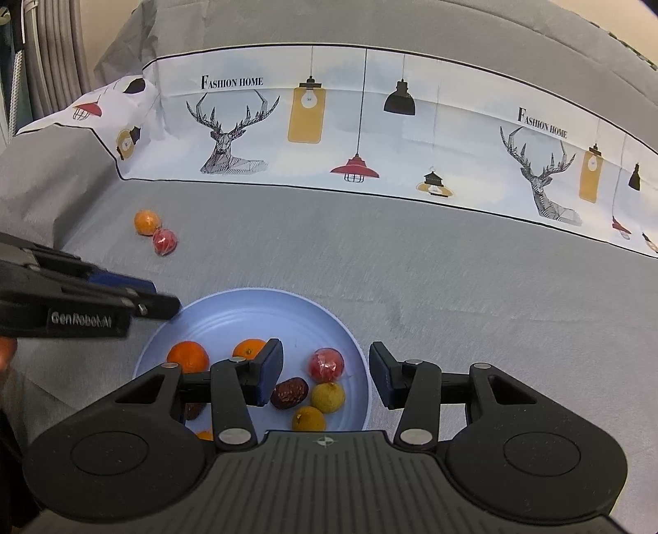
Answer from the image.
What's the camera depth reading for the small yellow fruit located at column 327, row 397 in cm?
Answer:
I'd estimate 22 centimeters.
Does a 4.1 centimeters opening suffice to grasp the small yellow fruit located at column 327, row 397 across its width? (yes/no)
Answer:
Yes
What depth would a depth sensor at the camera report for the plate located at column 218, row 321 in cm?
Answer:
Approximately 28 centimeters.
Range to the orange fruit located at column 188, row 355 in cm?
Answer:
23 centimeters.
